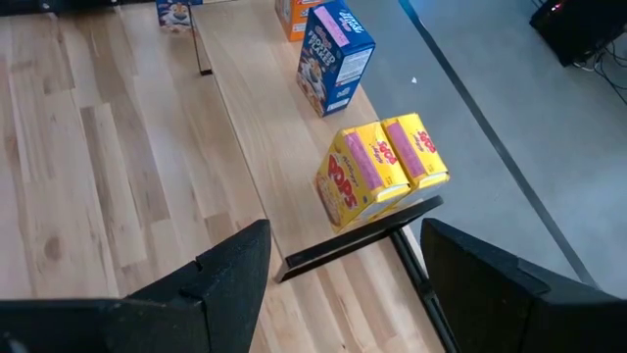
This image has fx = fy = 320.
**What's the spacing between the jaw tips and the blue cereal box at 338,43, in centimeters? Format: JSON**
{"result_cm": 26.9}

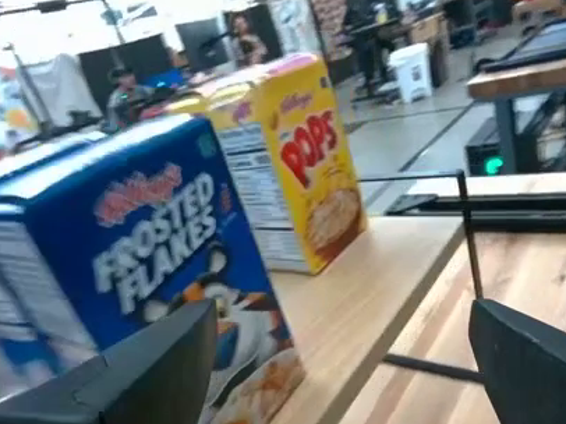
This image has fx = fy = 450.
**What's the spacing between the jaw tips and the carton at 269,105, in centimeters? Format: JSON**
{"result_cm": 17.3}

